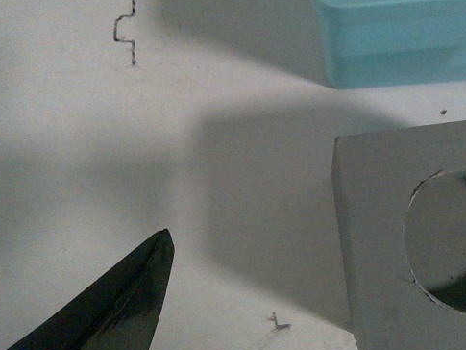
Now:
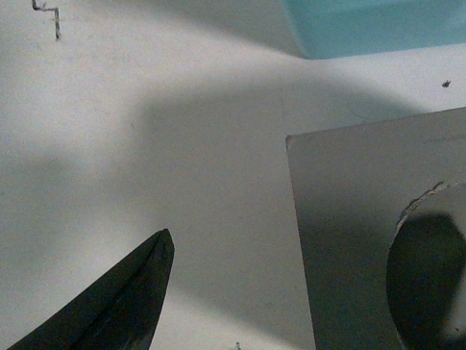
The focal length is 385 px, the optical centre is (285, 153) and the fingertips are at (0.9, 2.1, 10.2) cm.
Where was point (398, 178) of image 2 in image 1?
[411, 166]
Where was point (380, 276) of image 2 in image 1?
[399, 231]
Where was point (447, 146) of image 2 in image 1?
[445, 146]
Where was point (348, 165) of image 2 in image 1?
[376, 157]
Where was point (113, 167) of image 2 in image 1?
[175, 168]
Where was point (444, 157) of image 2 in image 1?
[443, 153]
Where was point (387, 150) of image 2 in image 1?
[404, 148]
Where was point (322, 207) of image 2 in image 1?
[358, 184]
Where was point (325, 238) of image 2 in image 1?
[360, 205]
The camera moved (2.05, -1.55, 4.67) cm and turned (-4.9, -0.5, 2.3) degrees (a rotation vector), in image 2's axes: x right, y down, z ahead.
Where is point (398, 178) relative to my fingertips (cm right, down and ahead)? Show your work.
Same point in image 1: (411, 166)
Lens distortion: small
With the camera's turn undone = (411, 166) rotated by (4.9, 0.5, -2.3) degrees = (415, 128)
Shift in y = 128 - 178 = -50 px
Pixels from centre = 128 - 153 = -25 px
Depth = (focal length × move down - pixels from centre × move ahead) / shift = (385 × (-1.55) - (-25) × 4.67) / (-50) = (-596.75 - (-116.75)) / (-50) = -480 / (-50) = 9.6 cm
Right of the camera = (x - centre x) × depth / focal length = (398 - 285) × 9.6 / 385 = 2.8 cm
Down from the camera = (y - centre y) × depth / focal length = (178 - 153) × 9.6 / 385 = 0.6 cm
From the fingertips = (right, down, depth) - fingertips = (2.8, 0.6, 9.6) - (0.9, 2.1, 10.2) = (1.9, -1.5, -0.6) cm
Between the fingers? maybe
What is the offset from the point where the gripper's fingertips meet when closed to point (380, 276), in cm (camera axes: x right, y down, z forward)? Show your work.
Same point in image 1: (399, 231)
Lens distortion: small
With the camera's turn undone = (399, 231) rotated by (4.9, 0.5, -2.3) degrees = (404, 193)
Shift in y = 193 - 276 = -83 px
Pixels from centre = 193 - 153 = 40 px
Depth = (focal length × move down - pixels from centre × move ahead) / shift = (385 × (-1.55) - 40 × 4.67) / (-83) = (-596.75 - 186.8) / (-83) = -783.55 / (-83) = 9.4 cm
Right of the camera = (x - centre x) × depth / focal length = (380 - 285) × 9.4 / 385 = 2.3 cm
Down from the camera = (y - centre y) × depth / focal length = (276 - 153) × 9.4 / 385 = 3.0 cm
From the fingertips = (right, down, depth) - fingertips = (2.3, 3.0, 9.4) - (0.9, 2.1, 10.2) = (1.4, 0.9, -0.8) cm
Between the fingers? yes
